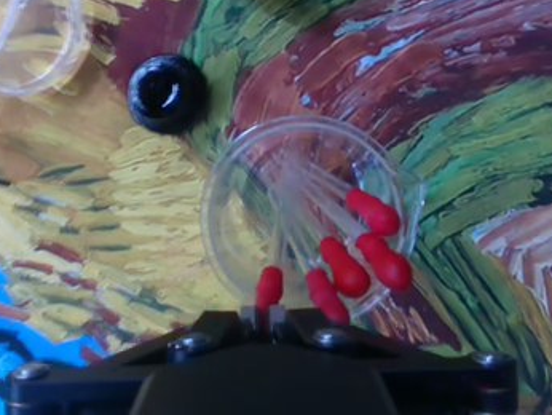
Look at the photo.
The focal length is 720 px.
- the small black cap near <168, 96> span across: 4.2cm.
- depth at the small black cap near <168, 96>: 38.3cm.
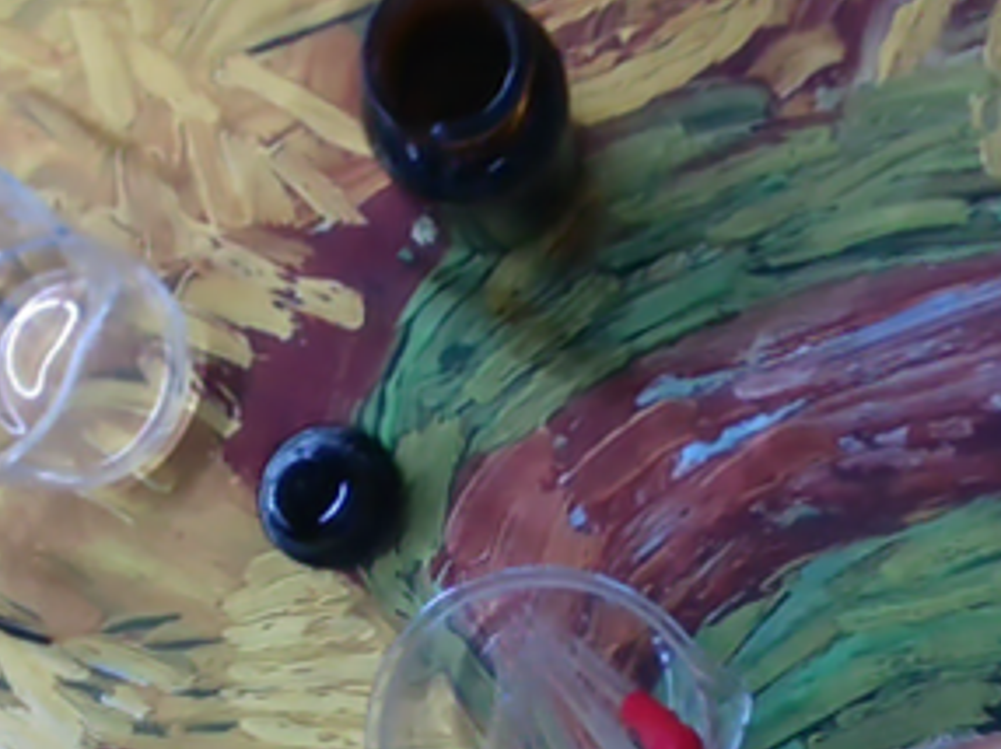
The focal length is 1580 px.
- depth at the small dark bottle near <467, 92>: 39.1cm.
